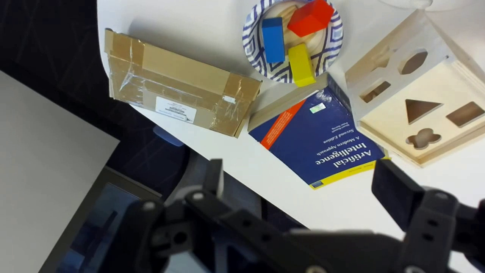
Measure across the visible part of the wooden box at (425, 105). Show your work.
True span ≈ 19.2 cm
Endpoints: (374, 47), (461, 146)
Apparent span = √((461 − 374)² + (146 − 47)²) = 132 px
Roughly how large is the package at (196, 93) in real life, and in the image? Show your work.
True span ≈ 24.9 cm
Endpoints: (108, 63), (249, 111)
Apparent span = √((249 − 108)² + (111 − 63)²) = 149 px
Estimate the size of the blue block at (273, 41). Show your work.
True span ≈ 6.4 cm
Endpoints: (271, 18), (275, 62)
Apparent span = √((275 − 271)² + (62 − 18)²) = 44 px
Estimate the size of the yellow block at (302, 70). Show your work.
True span ≈ 6.4 cm
Endpoints: (295, 46), (306, 85)
Apparent span = √((306 − 295)² + (85 − 46)²) = 41 px
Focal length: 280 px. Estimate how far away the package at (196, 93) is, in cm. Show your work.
Distance from the camera = focal length × true span ÷ apparent span = 280 × 24.9 ÷ 149 = 46.8 cm
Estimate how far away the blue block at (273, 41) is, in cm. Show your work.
Distance from the camera = focal length × true span ÷ apparent span = 280 × 6.4 ÷ 44 = 40.7 cm
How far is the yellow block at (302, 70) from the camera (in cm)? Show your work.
Distance from the camera = focal length × true span ÷ apparent span = 280 × 6.4 ÷ 41 = 43.7 cm
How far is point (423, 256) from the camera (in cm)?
7.5
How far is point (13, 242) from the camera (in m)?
1.23
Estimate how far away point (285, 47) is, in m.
0.46
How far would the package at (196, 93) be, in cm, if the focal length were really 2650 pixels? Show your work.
Distance from the camera = focal length × true span ÷ apparent span = 2650 × 24.9 ÷ 149 = 442.9 cm
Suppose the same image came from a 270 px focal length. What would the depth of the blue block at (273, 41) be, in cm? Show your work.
Distance from the camera = focal length × true span ÷ apparent span = 270 × 6.4 ÷ 44 = 39.3 cm
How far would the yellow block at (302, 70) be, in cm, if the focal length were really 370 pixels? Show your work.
Distance from the camera = focal length × true span ÷ apparent span = 370 × 6.4 ÷ 41 = 57.8 cm
